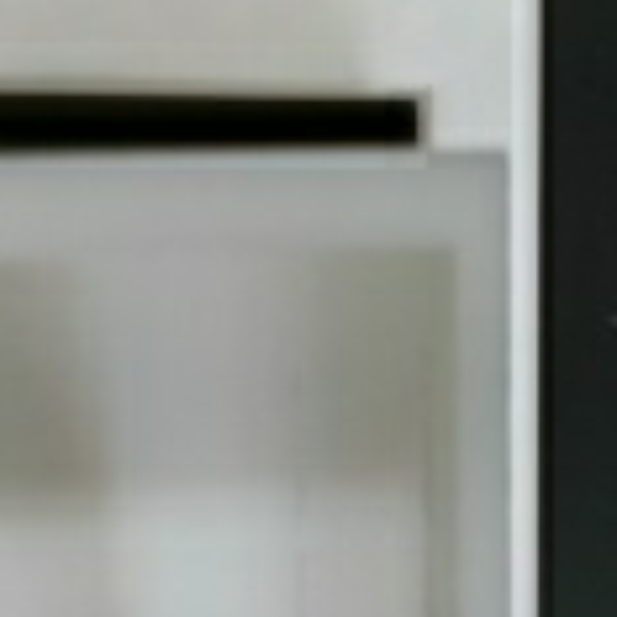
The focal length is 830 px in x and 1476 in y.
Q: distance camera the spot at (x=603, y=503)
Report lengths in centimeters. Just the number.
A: 18.4
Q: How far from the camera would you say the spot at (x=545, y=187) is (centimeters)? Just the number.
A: 18.0
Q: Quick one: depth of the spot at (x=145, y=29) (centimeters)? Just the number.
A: 15.3
